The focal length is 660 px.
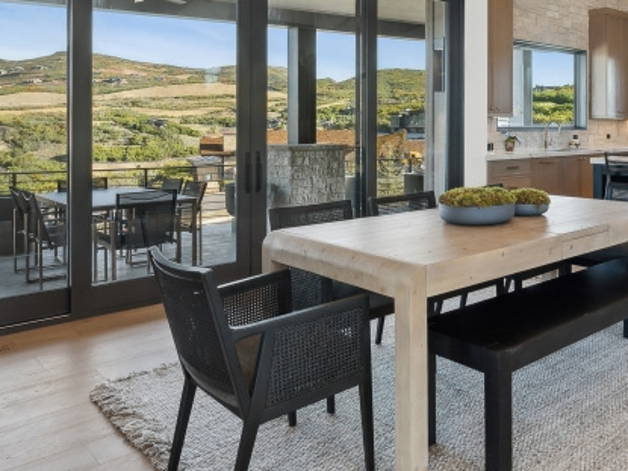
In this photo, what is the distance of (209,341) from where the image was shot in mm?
2024

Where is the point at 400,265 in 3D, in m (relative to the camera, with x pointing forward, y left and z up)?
(2.07, -0.27, -0.09)

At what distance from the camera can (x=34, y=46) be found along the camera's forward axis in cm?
384

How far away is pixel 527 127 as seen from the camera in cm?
729

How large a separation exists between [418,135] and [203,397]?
131 inches

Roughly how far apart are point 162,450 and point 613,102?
22.5ft

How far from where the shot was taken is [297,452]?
247 centimetres

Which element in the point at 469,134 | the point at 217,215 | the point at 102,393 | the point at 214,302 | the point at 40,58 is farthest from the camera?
the point at 469,134

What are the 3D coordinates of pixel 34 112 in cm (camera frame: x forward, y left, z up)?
(390, 144, 68)

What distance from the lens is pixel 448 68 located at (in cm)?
576

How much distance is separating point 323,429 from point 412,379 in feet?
2.18

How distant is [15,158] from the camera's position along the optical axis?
12.8 feet

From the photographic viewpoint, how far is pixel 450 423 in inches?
101

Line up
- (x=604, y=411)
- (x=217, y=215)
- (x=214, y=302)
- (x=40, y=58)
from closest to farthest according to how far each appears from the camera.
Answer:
(x=214, y=302), (x=604, y=411), (x=40, y=58), (x=217, y=215)

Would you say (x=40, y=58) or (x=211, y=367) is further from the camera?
(x=40, y=58)

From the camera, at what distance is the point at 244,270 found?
4.81 metres

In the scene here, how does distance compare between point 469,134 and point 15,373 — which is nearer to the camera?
point 15,373

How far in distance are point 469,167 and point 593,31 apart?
3212mm

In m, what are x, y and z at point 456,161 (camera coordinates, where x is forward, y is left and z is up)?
(5.80, -1.28, 0.66)

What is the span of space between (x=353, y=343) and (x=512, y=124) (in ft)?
18.8

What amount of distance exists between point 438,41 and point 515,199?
3.31 m

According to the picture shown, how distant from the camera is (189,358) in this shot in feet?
7.33

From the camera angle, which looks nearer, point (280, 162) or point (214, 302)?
point (214, 302)
